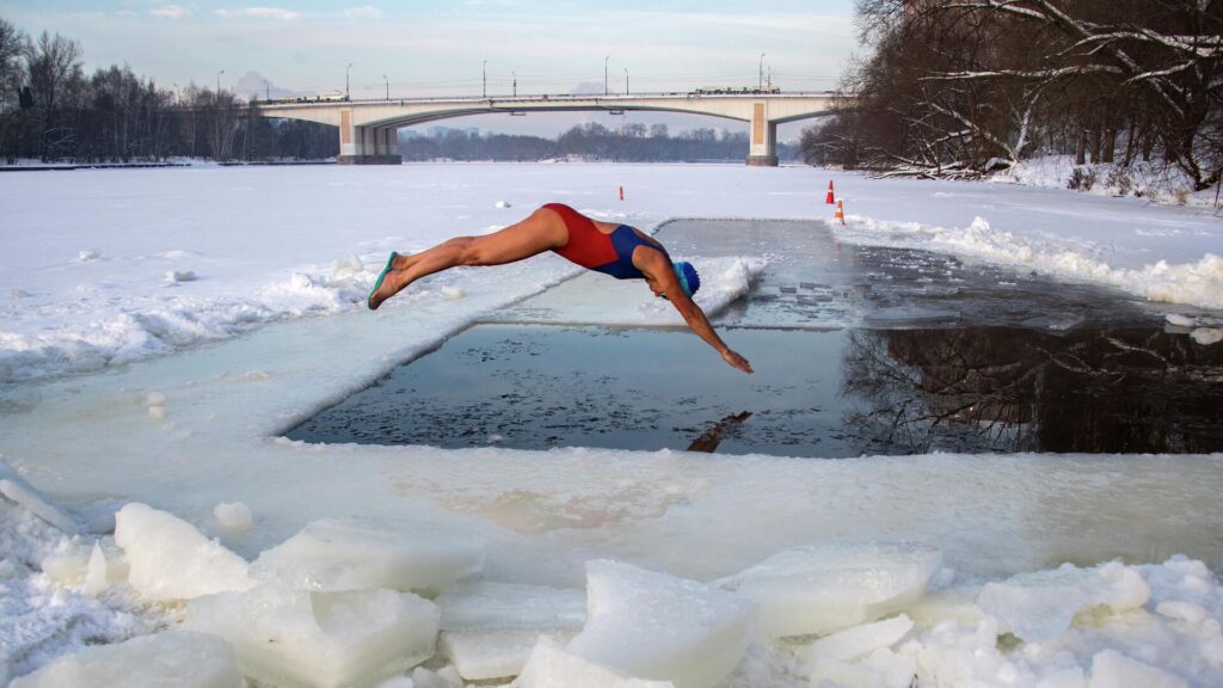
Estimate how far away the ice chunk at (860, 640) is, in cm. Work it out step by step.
Edge pixels: (808, 658), (914, 622)
Physical size ~ 32.2 cm
Size in pixels = sqrt((914 - 808)**2 + (658 - 622)**2) = 112 px
Focal length ~ 970 px
Depth = focal length * physical size / size in pixels = 970 * 32.2 / 112 = 278.9 cm
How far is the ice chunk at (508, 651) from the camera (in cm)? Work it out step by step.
Edge pixels: (441, 638), (576, 633)
Physical size ~ 38.7 cm
Size in pixels = sqrt((576 - 441)**2 + (638 - 633)**2) = 135 px
Depth = focal length * physical size / size in pixels = 970 * 38.7 / 135 = 278.1 cm
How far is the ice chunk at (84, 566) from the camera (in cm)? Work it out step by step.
Edge pixels: (43, 573), (126, 561)
Physical size ~ 28.0 cm
Size in pixels = sqrt((126 - 43)**2 + (573 - 561)**2) = 84 px
Depth = focal length * physical size / size in pixels = 970 * 28.0 / 84 = 323.3 cm
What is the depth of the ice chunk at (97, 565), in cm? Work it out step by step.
Edge pixels: (98, 542), (88, 593)
Physical size ~ 17.2 cm
Size in pixels = sqrt((98 - 88)**2 + (593 - 542)**2) = 52 px
Depth = focal length * physical size / size in pixels = 970 * 17.2 / 52 = 320.8 cm
